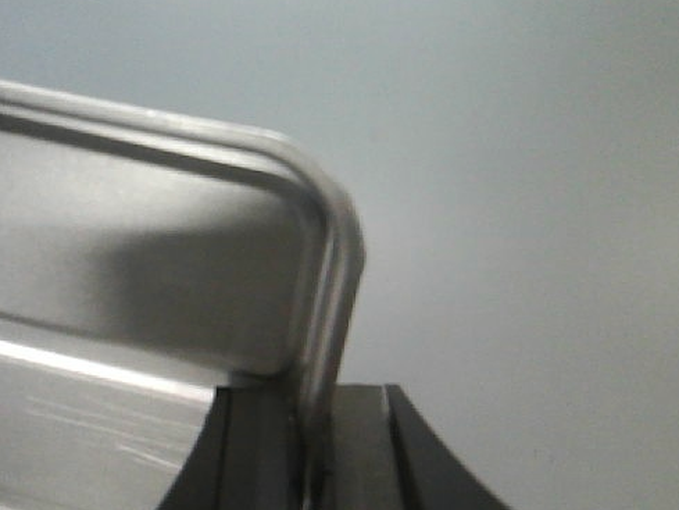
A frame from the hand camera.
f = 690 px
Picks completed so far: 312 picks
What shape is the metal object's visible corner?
The corner is rounded.
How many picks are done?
312 picks have been completed so far.
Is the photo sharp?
No, it's blurry.
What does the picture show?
A close, blurry view of a silver metal object with a raised rim against a plain grey surface, with dark gripper fingers at the bottom edge.
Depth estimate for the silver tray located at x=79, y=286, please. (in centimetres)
Approx. 13 cm.
